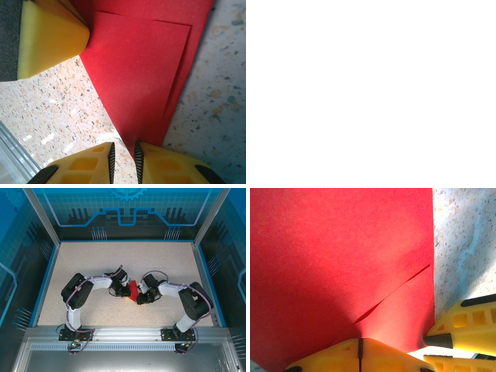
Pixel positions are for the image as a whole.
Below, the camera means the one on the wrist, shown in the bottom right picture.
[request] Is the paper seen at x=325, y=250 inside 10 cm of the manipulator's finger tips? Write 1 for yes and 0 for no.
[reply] 1
